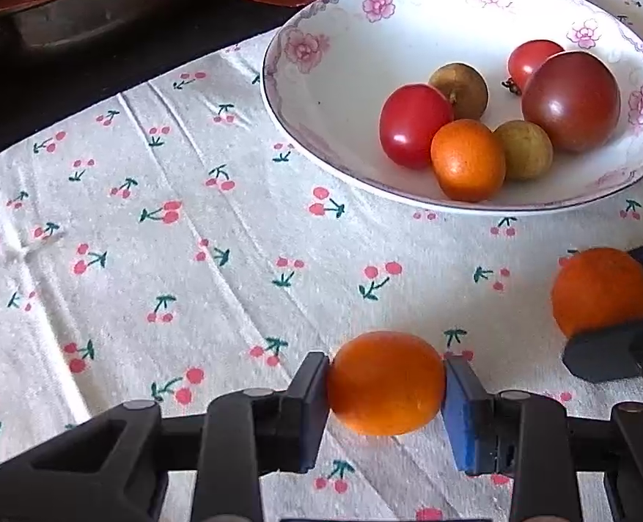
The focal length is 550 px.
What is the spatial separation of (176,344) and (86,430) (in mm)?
101

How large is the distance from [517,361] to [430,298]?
0.125ft

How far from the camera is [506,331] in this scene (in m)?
0.178

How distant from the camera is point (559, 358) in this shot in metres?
0.169

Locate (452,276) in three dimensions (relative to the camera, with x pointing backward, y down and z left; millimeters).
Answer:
(-194, 6, -47)

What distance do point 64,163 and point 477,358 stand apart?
0.671 ft

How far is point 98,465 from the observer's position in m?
0.081

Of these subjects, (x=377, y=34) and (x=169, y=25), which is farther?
(x=169, y=25)

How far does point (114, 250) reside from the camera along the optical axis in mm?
209

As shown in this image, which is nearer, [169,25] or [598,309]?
[598,309]

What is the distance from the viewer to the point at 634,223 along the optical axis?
0.650 ft

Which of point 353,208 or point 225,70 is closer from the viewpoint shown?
point 353,208

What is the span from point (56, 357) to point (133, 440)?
119 mm

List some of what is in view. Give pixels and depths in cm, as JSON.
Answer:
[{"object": "white flowered bowl", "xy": [307, 54], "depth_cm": 24.8}, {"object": "orange mandarin", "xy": [385, 380], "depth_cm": 14.2}]

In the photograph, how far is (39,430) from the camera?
16.5 centimetres

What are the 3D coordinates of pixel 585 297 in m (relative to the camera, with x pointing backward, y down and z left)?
(-0.155, 0.012, -0.081)

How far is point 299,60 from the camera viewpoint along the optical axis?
244 mm

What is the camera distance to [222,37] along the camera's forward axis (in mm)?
368
